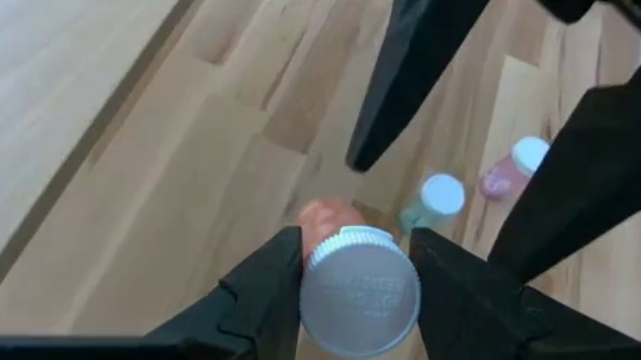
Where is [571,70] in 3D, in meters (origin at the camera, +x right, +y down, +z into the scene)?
(0.232, -0.101, 0.412)

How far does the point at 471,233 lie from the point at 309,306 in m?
0.27

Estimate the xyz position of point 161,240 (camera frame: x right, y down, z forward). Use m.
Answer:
(-0.106, 0.040, 0.303)

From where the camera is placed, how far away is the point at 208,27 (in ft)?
1.22

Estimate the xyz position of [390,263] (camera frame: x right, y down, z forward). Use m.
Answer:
(0.014, 0.016, 0.089)

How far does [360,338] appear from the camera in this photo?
9.1 centimetres

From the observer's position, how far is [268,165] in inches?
13.10

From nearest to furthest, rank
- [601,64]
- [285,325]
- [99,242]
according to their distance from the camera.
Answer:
[285,325], [99,242], [601,64]

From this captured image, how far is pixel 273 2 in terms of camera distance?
389mm

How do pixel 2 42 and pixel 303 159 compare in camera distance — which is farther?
pixel 303 159

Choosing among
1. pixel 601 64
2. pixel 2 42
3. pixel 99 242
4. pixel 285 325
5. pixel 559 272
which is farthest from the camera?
pixel 601 64

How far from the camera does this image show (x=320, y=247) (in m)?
0.09

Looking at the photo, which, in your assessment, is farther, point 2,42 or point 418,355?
point 418,355

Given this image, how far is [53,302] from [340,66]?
266 mm

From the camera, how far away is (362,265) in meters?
0.09

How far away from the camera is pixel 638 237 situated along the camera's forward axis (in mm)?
357

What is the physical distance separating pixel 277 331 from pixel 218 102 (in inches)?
11.67

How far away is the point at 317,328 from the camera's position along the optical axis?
3.56 inches

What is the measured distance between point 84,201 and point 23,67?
0.490ft

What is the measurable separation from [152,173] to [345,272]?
0.26 m

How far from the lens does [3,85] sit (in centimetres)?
17.0

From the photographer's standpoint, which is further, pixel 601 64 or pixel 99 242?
pixel 601 64
